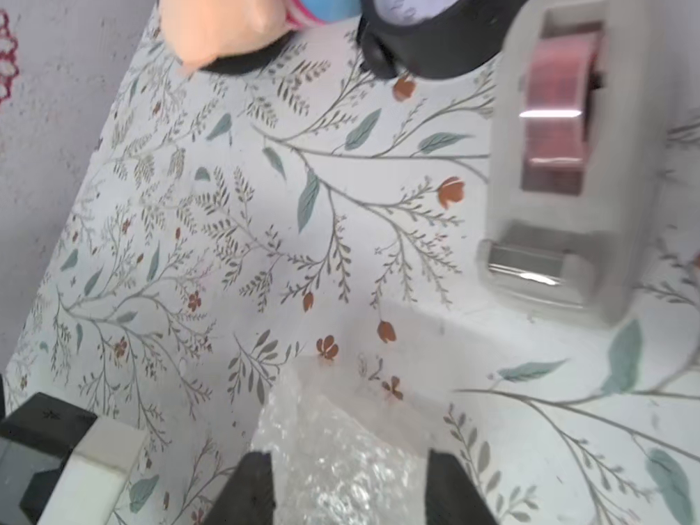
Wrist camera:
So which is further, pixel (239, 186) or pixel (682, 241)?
Pixel (239, 186), it's more distant.
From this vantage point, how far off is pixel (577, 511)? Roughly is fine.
Its depth is about 18 cm.
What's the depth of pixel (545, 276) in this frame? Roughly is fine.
Approximately 16 cm.
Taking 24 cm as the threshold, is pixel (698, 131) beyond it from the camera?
no
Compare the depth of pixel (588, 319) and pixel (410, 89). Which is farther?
Pixel (410, 89), by depth.
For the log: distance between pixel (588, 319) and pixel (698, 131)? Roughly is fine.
About 8 cm.
